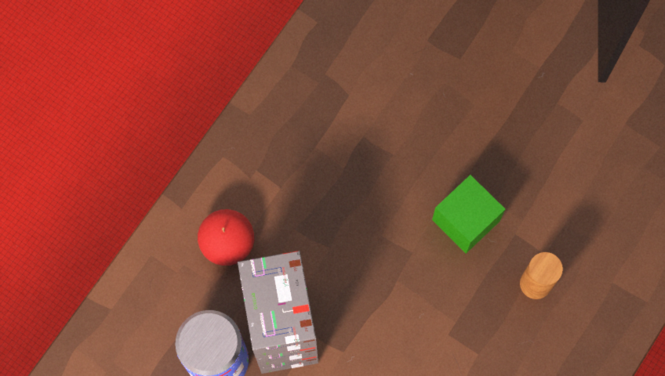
1. what is distance of the cube at (468, 214) to the camera
4.9 feet
2. What distance is the can at (212, 345) from the camera at?
4.5 feet
3. depth from camera for the box at (278, 312)
4.4 feet
4. Which of the spot at pixel (541, 269) or the spot at pixel (209, 63) is the shorter distance from the camera?
the spot at pixel (541, 269)
5. I'm wondering how far the can at (212, 345) is from the box at (278, 312).
0.3 feet
6. depth of the cylinder at (541, 275)
4.7 feet
7. depth of the spot at pixel (655, 44)
5.2 feet
8. Check: the spot at pixel (606, 229) nearer than 2.5 feet to camera? Write 1 for yes and 0 for no.
0
